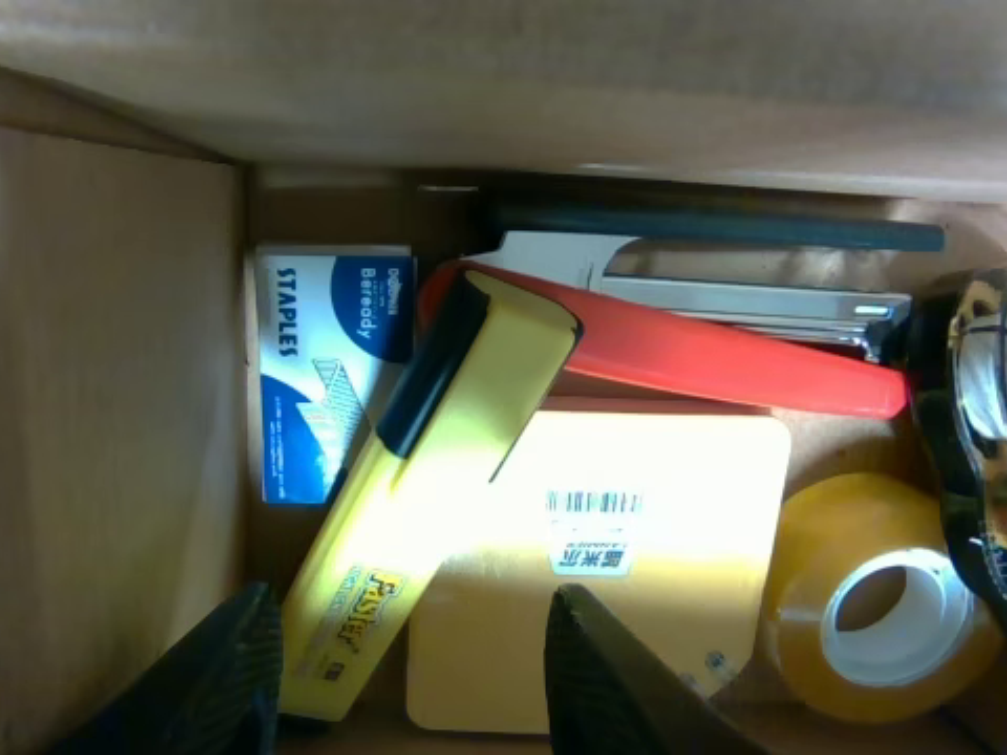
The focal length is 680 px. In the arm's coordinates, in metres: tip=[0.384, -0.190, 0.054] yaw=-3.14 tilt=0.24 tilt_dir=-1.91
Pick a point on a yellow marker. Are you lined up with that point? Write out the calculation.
Yellow marker: pixel (475, 384)
Where the gripper would land: (390, 527)
Error right in the picture ≈ 0.013 m
Error up in the picture ≈ 0.028 m
Picture right, in the arm's axes = (cos(yaw), sin(yaw)) = (cos(-3.14), sin(-3.14)) = (-1.000, -0.002)
Picture up, in the arm's axes = (-sin(yaw), cos(yaw)) = (0.002, -1.000)
Move = error right × picture right + error up × picture up = 0.013 × (-1.000, -0.002) + 0.028 × (0.002, -1.000) = (-0.013, -0.028) m
Goal = tip + move = (0.384, -0.190) + (-0.013, -0.028) = (0.371, -0.218) m
Distance to move = √((-0.013)² + (-0.028)²) = 0.031 m
Lined up (within 0.02 m)? 0.031 ≥ 0.02, so no
